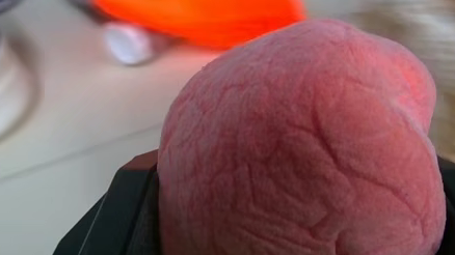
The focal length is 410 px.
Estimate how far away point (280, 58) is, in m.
0.067
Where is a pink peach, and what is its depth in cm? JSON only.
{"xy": [302, 191], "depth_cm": 6.0}
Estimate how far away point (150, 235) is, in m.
0.071
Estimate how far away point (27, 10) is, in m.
0.353
